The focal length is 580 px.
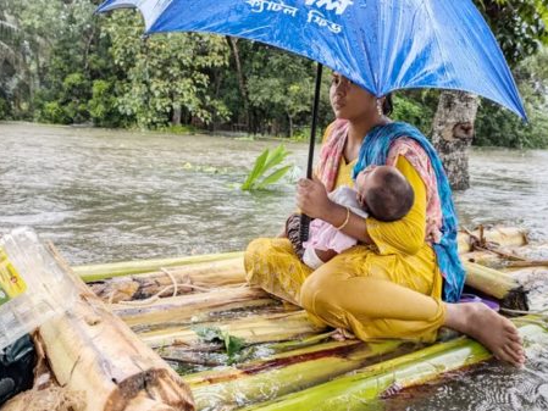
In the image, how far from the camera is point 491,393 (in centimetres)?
228

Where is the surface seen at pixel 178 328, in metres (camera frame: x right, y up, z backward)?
(-0.40, -0.52, -2.45)

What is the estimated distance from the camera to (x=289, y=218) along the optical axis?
292 centimetres

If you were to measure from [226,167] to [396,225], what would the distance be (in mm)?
8364

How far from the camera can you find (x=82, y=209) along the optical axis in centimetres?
575

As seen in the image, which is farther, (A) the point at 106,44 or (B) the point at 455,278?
(A) the point at 106,44

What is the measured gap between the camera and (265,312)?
277 cm

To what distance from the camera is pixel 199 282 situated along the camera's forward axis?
303 centimetres

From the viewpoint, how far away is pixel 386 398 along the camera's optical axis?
2076 millimetres

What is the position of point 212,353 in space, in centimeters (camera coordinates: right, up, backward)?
(-24, -57, -224)

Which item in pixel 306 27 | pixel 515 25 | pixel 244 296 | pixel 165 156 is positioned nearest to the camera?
pixel 306 27

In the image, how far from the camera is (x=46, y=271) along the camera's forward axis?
6.41ft

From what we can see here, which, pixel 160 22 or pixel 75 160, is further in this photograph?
pixel 75 160

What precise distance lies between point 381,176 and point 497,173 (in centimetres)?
1147

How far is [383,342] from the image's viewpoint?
2366 millimetres

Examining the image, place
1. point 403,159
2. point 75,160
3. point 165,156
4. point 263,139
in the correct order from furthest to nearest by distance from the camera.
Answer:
1. point 263,139
2. point 165,156
3. point 75,160
4. point 403,159

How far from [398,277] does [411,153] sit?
0.51 meters

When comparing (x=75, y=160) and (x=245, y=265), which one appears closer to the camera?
(x=245, y=265)

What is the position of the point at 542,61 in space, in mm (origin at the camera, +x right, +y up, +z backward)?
(11770, 6313, -25144)

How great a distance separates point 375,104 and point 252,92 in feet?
60.2

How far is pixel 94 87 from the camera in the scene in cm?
2053

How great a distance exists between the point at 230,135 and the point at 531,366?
18.8 m

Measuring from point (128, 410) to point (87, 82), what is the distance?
2145 centimetres
